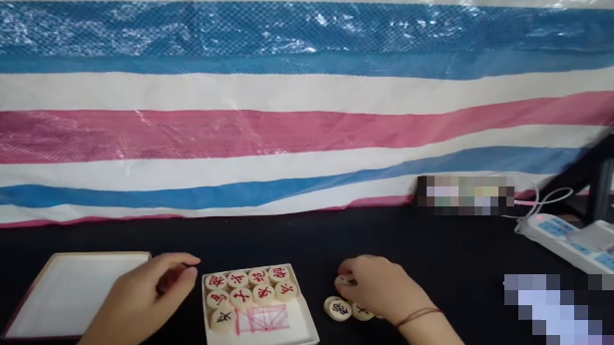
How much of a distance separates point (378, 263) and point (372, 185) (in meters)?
0.236

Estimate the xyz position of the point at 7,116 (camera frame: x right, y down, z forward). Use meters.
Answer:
(-0.304, -0.075, 0.280)

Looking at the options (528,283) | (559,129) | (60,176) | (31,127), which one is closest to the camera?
(31,127)

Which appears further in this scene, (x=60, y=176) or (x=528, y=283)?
(x=528, y=283)

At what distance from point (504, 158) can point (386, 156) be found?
25.8 cm

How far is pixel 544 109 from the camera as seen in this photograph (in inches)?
19.51

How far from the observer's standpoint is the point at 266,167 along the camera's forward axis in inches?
15.39

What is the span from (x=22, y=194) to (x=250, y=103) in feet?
1.083

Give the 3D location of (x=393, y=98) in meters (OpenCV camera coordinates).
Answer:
(0.090, -0.104, 0.344)

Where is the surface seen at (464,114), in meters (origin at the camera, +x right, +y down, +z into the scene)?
(0.195, -0.097, 0.422)

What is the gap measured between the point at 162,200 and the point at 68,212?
0.155m

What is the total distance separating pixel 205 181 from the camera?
38.0cm

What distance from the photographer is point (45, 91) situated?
10.81 inches

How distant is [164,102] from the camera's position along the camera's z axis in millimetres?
307

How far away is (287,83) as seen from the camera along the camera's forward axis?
1.014ft

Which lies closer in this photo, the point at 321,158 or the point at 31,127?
the point at 31,127

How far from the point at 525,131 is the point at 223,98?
1.558 ft

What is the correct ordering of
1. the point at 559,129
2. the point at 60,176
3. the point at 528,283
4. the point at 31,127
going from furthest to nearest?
1. the point at 528,283
2. the point at 559,129
3. the point at 60,176
4. the point at 31,127

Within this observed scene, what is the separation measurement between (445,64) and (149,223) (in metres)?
0.545

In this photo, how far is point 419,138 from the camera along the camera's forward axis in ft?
1.415

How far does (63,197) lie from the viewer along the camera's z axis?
1.215 feet

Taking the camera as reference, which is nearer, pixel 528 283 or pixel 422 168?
pixel 422 168

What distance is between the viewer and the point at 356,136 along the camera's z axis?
0.393 metres
